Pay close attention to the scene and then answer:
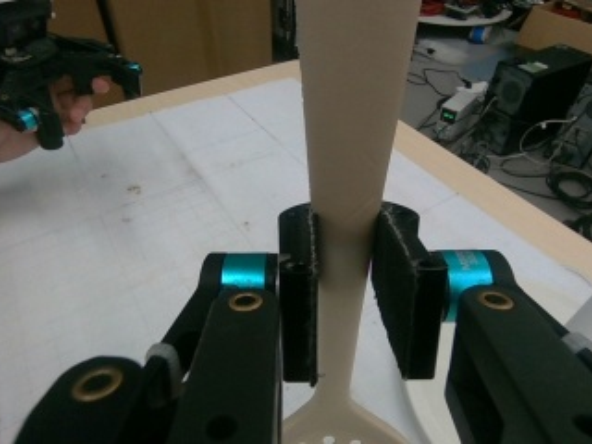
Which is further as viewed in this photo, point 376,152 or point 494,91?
point 494,91

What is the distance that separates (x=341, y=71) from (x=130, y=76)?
0.393 m

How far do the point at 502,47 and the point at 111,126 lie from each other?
2794 millimetres

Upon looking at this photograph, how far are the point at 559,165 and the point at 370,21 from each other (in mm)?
1920

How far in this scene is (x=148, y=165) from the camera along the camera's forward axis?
1.756 ft

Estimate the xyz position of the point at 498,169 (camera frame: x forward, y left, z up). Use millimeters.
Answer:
(1662, -848, 221)

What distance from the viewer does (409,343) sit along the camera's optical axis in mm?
79

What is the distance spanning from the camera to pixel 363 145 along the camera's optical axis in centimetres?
7.9

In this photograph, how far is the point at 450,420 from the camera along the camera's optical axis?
0.946ft

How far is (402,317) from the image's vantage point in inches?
3.24

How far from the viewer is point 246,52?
6.721 feet

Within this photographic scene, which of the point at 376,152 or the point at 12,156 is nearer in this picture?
the point at 376,152

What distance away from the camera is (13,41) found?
37.0cm

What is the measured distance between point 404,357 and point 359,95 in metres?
0.053

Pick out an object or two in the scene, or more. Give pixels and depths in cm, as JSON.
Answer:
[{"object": "pale handle", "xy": [346, 185], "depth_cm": 8.7}]

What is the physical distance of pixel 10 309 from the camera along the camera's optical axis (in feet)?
1.227

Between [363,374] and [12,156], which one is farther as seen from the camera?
[12,156]

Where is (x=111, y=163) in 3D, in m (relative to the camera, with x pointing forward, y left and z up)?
(0.539, 0.245, 0.078)
